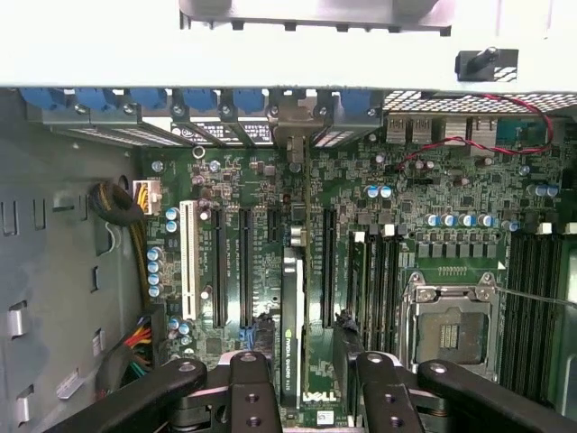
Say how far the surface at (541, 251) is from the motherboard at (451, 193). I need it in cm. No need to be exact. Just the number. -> 8
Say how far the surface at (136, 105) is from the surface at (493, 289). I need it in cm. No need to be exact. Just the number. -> 27
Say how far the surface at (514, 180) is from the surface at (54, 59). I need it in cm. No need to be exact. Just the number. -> 29
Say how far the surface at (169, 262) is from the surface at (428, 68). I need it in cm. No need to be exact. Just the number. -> 22
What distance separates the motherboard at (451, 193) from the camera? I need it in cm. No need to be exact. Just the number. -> 26
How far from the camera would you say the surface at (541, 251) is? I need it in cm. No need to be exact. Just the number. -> 27
